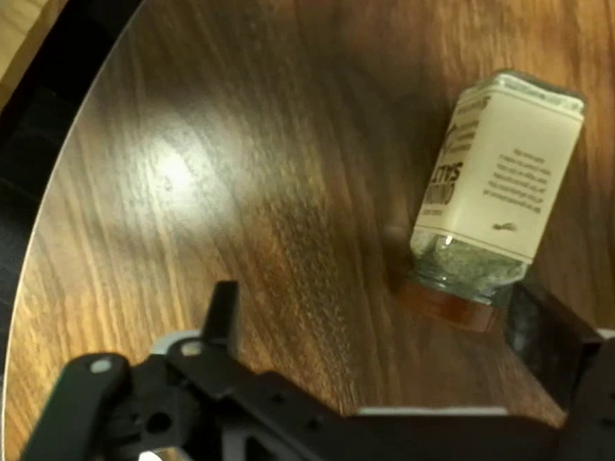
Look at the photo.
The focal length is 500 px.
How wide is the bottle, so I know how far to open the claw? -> 5.1 centimetres.
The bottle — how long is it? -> 9.3 centimetres.
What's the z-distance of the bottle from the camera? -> 20.0 centimetres.
